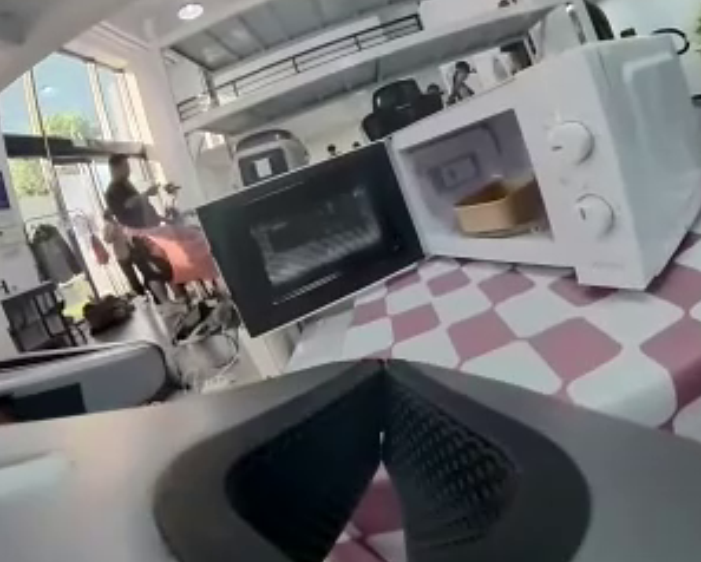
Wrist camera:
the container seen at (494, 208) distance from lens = 488 mm.
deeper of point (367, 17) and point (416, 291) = Point (367, 17).
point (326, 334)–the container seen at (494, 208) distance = 1701 mm.
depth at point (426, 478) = 92 mm.
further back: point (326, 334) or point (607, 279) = Point (326, 334).
